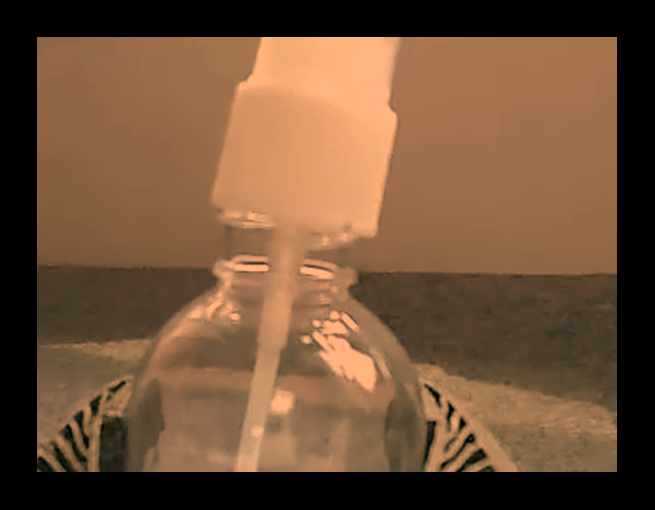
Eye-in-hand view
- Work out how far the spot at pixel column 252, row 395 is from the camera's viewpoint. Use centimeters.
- 9.8 centimetres
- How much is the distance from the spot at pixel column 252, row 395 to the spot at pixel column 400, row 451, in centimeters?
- 2.3 centimetres
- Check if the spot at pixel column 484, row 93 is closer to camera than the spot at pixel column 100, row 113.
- yes
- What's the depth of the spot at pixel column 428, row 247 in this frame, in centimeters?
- 53.7 centimetres
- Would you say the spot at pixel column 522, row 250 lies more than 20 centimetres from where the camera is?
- yes
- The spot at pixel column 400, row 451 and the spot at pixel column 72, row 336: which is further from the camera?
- the spot at pixel column 72, row 336
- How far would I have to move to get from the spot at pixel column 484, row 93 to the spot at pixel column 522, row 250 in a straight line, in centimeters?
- 10.8 centimetres
